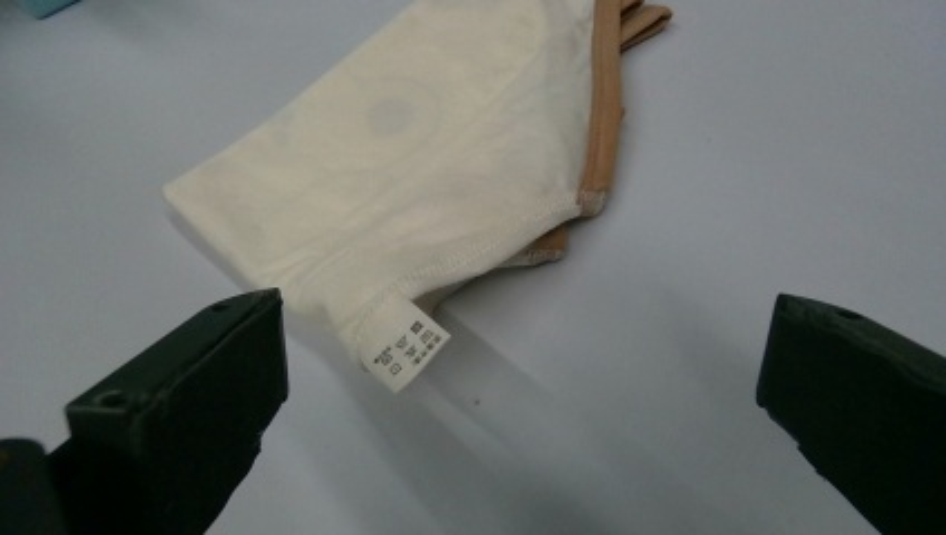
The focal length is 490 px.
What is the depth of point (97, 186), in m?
0.223
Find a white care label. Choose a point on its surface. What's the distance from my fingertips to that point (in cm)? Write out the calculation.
Where the fingertips would meet: pixel (510, 295), depth ≈ 11.2 cm
White care label: pixel (404, 339), depth ≈ 12.1 cm
Forward = object depth - fingertip depth = 12.1 - 11.2 = 0.9 cm
Right of the fingertips ≈ -2.6 cm
Down from the fingertips ≈ 1.2 cm
Straight-line distance = sqrt(forward^2 + right^2 + down^2) = sqrt(0.9^2 + (-2.6)^2 + 1.2^2) = 3.0 cm
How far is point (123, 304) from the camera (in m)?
0.183
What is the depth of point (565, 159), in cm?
17.0
